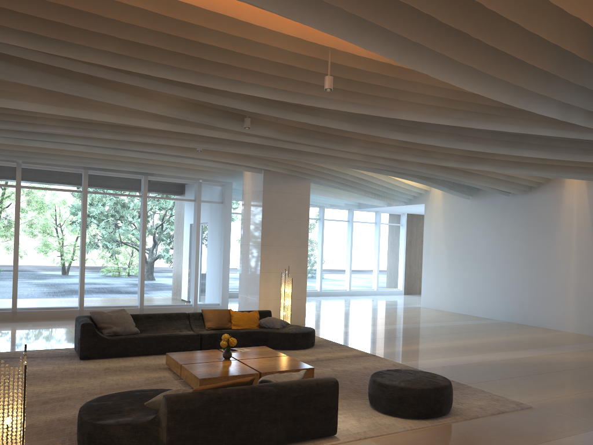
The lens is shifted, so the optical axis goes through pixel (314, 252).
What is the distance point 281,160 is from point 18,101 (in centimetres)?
534

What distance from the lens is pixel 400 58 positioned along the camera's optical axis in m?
4.53

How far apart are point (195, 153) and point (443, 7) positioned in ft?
21.7

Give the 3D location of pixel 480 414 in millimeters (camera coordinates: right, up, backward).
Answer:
(1909, -1859, -5882)

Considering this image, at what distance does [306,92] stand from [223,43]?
3.82ft

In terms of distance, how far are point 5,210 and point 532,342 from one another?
39.4 ft

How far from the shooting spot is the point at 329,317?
13827mm

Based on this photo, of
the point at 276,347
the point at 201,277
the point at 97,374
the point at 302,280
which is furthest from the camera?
the point at 201,277

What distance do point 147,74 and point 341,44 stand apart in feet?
6.52

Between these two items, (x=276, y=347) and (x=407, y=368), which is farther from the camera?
(x=276, y=347)

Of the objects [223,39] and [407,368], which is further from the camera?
[407,368]

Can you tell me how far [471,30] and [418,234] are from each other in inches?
726

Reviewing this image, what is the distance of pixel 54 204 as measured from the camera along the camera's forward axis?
1201cm

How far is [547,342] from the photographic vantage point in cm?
1116

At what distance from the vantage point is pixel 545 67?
501cm

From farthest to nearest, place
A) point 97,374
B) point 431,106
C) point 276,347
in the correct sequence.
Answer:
point 276,347 → point 97,374 → point 431,106

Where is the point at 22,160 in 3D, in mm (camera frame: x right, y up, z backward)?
(-6297, 1969, -11075)

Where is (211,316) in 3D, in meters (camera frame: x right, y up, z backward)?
(-1.88, -1.16, -9.34)

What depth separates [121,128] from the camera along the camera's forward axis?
8.16 meters

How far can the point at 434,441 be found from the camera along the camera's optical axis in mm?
5022

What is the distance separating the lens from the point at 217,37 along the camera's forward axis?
16.2 ft

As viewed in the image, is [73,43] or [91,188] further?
[91,188]

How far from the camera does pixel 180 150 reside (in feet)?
31.6
